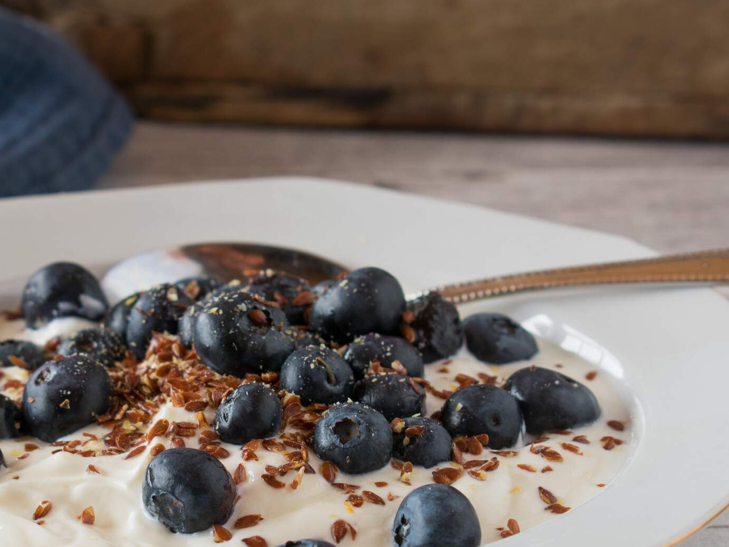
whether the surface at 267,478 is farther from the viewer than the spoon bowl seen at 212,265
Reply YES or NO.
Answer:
NO.
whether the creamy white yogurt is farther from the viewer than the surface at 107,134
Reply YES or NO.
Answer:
NO.
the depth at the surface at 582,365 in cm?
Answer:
26.8 cm.
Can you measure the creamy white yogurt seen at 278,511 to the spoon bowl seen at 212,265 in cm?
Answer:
9.9 cm.
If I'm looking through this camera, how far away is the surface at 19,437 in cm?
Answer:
24.6 cm.
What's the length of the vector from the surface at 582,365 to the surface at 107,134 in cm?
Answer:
19.0 cm.
